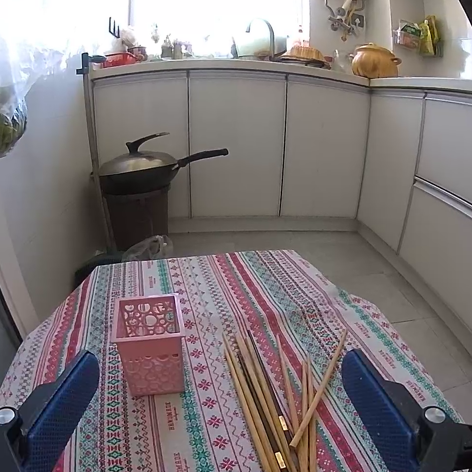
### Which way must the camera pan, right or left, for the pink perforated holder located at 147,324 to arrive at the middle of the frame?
left

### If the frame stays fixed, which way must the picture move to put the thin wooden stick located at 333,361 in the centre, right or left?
left

